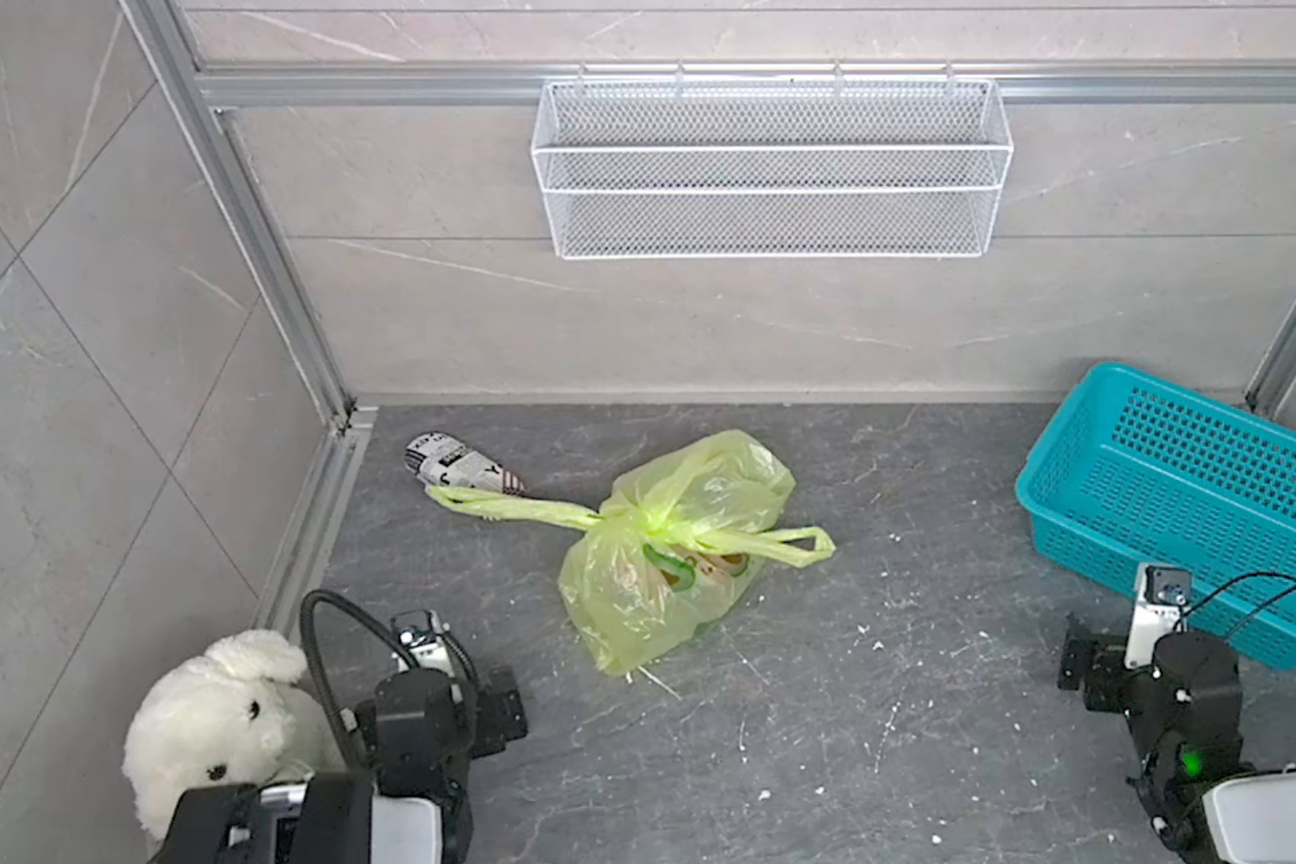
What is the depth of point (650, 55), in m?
0.928
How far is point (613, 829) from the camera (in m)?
0.891
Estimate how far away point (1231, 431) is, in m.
1.083
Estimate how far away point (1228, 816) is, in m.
0.668
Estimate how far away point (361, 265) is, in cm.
111.1
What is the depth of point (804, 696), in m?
0.976
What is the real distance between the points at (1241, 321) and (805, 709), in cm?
71.8
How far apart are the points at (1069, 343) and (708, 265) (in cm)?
45.8
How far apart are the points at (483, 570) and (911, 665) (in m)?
0.475
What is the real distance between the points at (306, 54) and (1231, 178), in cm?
94.2
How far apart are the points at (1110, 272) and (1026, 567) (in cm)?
35.4
